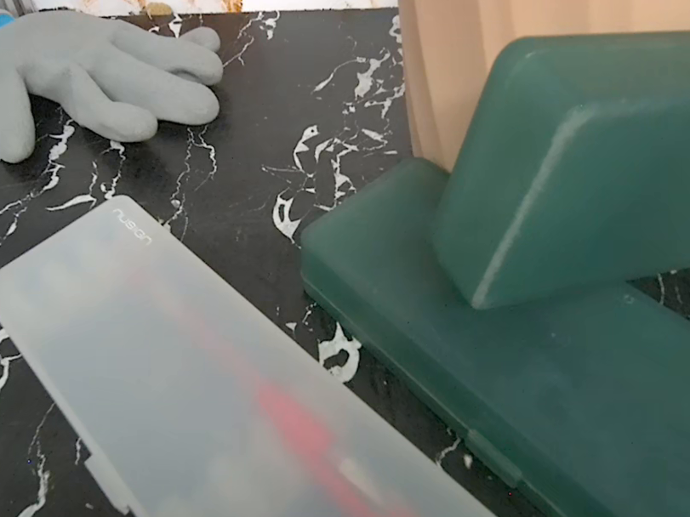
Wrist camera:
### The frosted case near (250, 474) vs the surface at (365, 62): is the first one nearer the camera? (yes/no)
Yes

